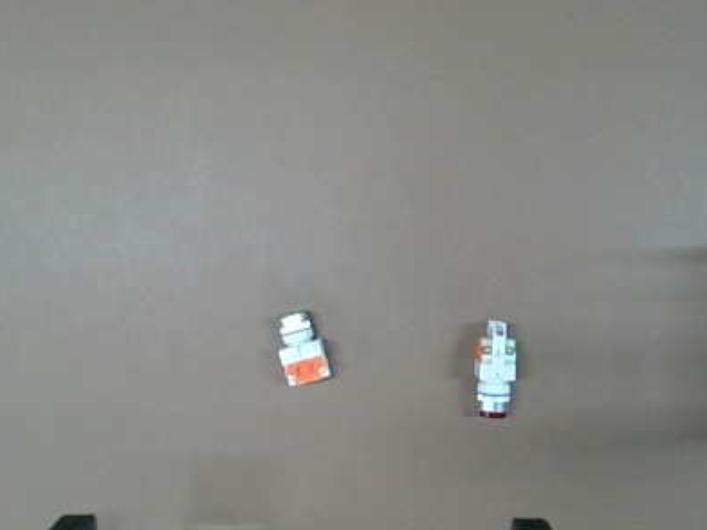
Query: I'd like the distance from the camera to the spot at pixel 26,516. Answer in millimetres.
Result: roughly 644 mm
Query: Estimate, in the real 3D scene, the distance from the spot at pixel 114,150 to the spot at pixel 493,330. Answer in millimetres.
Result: roughly 379 mm
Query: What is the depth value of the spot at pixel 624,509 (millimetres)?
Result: roughly 620 mm
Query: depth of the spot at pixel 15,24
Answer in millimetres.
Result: roughly 651 mm
